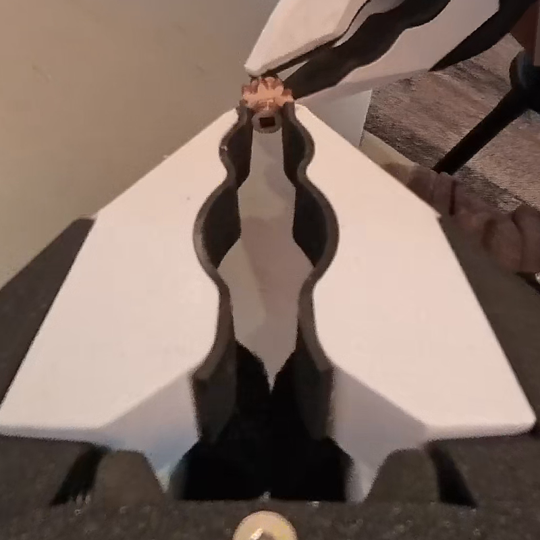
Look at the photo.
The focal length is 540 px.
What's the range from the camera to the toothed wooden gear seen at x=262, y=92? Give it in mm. 140 mm.
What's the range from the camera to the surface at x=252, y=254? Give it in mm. 257 mm.
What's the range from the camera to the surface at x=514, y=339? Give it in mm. 78 mm.
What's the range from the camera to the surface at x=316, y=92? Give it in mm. 153 mm.
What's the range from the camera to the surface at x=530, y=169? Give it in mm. 1675 mm.
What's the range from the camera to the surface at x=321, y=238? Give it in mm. 102 mm.
